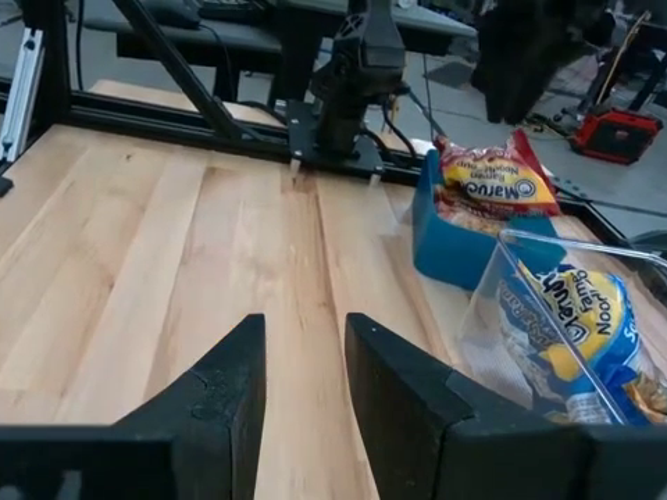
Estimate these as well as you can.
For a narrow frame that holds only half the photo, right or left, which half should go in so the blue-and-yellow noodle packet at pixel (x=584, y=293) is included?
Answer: right
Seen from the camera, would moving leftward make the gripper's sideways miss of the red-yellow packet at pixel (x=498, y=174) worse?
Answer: yes
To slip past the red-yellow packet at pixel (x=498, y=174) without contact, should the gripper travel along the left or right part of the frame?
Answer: left
